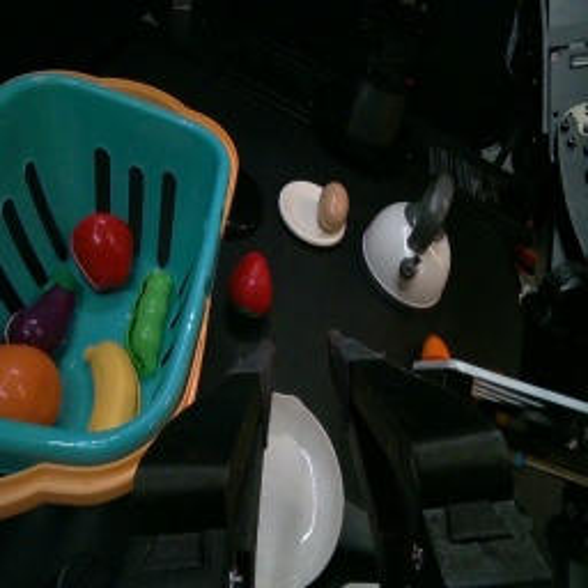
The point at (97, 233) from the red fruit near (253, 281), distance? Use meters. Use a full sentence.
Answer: The segment joining the point at (97, 233) and the red fruit near (253, 281) has a length of 0.145 m.
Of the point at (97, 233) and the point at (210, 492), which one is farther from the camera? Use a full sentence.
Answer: Of the point at (210, 492) and the point at (97, 233), the one farther from the camera is the point at (97, 233).
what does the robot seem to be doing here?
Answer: it seems to be sorting or picking up toy food and kitchen items on a dark table.
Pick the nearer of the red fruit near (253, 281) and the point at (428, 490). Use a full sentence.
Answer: In the depth comparison of the red fruit near (253, 281) and the point at (428, 490), the closer one is the point at (428, 490).
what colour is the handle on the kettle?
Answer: the kettle's handle is dark grey.
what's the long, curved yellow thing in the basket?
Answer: a toy banana
